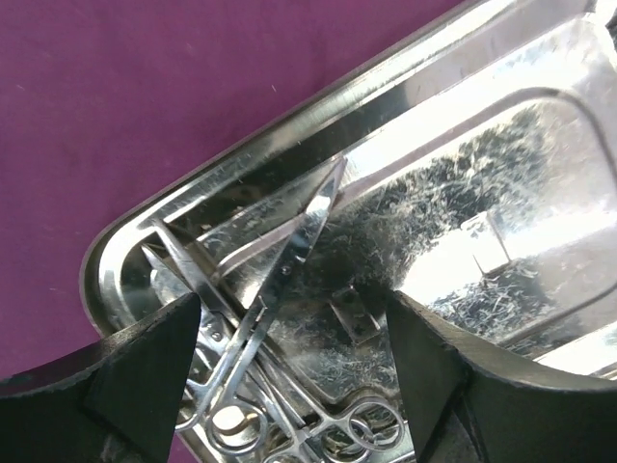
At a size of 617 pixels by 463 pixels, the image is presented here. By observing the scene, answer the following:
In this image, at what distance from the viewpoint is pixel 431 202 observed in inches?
5.81

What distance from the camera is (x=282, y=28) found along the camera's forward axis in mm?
134

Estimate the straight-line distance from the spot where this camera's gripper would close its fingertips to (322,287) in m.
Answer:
0.014

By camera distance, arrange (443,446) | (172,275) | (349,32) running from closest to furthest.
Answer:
1. (443,446)
2. (349,32)
3. (172,275)

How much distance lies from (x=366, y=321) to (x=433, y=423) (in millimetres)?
65

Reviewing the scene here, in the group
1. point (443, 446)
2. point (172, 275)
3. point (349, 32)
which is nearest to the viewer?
point (443, 446)

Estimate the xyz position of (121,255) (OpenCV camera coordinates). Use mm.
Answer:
(-79, 8, 153)

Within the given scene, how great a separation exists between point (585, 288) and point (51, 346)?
233mm

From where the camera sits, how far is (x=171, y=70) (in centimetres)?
13.9

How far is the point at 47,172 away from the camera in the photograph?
0.490ft

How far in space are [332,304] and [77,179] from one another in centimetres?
11.5

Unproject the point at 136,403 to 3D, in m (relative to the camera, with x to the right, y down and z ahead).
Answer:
(-0.044, 0.042, 0.092)

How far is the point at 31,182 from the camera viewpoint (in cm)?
15.1

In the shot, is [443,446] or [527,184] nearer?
[443,446]

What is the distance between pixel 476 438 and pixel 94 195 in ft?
0.506

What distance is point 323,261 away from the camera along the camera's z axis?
6.05 inches

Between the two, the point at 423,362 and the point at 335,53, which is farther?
the point at 335,53

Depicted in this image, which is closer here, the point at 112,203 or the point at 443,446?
the point at 443,446

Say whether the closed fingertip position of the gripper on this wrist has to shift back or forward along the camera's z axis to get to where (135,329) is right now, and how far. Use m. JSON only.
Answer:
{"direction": "back", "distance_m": 0.043}

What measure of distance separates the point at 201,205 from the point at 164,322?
0.053 meters

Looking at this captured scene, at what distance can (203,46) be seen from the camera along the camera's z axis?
0.448 ft

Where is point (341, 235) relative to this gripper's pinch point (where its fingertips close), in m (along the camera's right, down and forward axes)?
(0.019, -0.024, 0.003)

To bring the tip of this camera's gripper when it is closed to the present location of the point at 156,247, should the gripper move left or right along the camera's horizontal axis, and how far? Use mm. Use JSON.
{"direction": "left", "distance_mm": 57}

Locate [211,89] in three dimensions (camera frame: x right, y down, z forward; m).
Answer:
(-0.039, -0.054, 0.140)

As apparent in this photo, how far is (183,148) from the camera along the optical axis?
14.5cm

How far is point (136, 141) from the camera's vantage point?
14.5 cm

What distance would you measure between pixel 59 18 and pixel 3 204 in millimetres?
77
